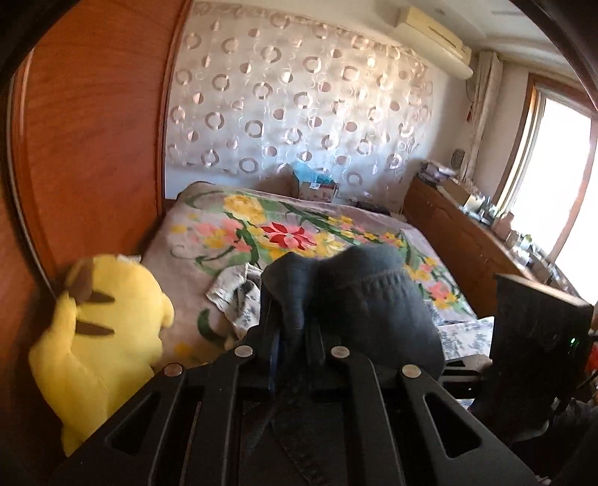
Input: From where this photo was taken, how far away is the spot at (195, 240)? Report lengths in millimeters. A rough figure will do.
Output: 742 mm
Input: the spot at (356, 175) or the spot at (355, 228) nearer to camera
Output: the spot at (355, 228)
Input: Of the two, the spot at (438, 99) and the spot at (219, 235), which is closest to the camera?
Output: the spot at (219, 235)
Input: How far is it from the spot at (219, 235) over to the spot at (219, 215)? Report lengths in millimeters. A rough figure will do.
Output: 151 mm
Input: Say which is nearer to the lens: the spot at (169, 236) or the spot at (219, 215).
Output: the spot at (169, 236)
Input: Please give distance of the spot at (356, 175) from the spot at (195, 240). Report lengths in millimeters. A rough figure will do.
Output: 1616 mm
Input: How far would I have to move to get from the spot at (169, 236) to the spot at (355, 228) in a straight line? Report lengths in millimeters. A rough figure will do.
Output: 898 mm
